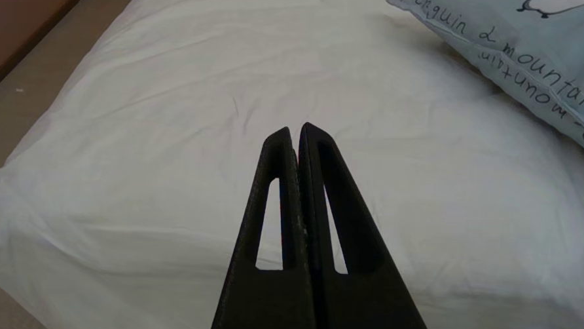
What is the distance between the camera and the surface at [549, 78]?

roughly 539 mm

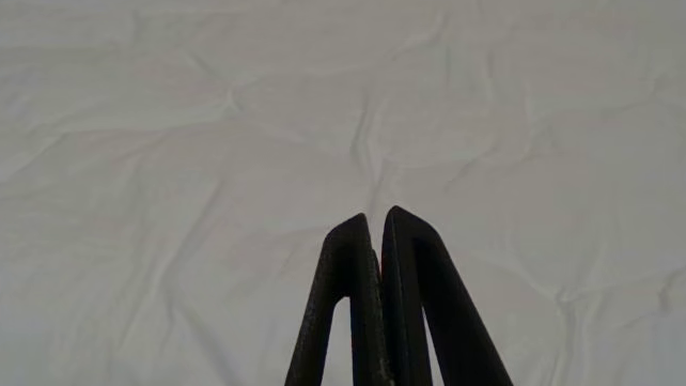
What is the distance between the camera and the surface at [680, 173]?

roughly 640 mm

